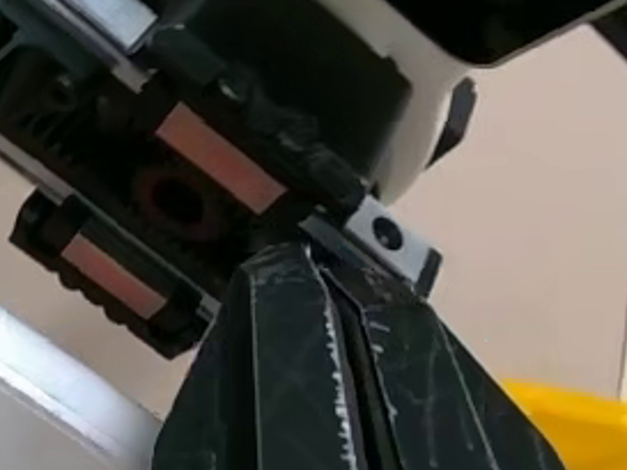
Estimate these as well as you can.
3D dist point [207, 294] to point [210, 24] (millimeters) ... 40
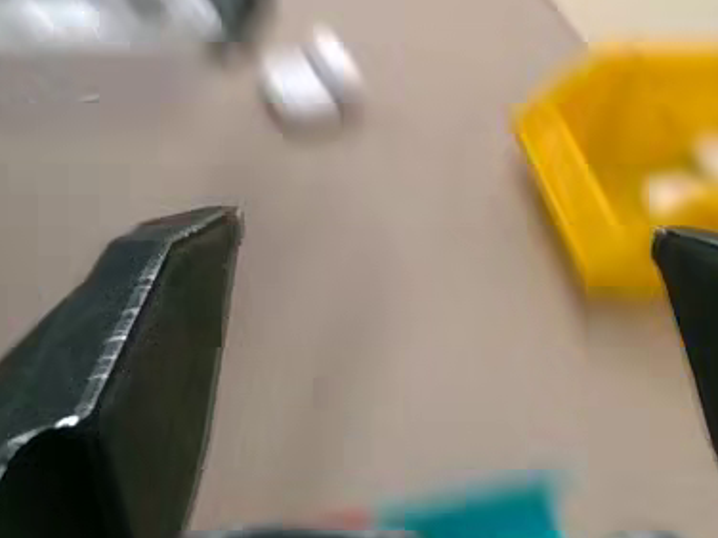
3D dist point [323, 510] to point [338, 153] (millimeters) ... 193
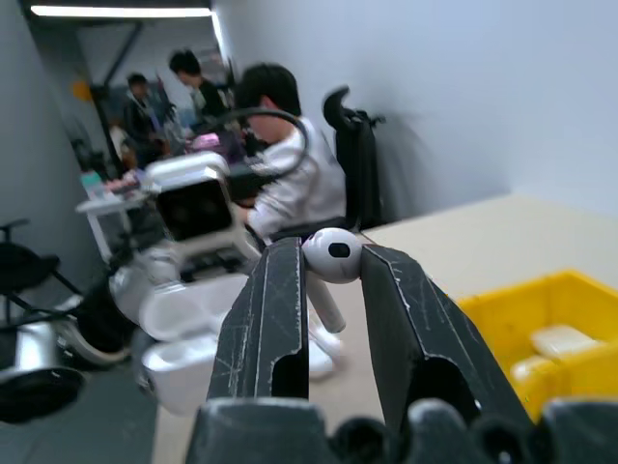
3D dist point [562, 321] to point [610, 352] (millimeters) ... 121
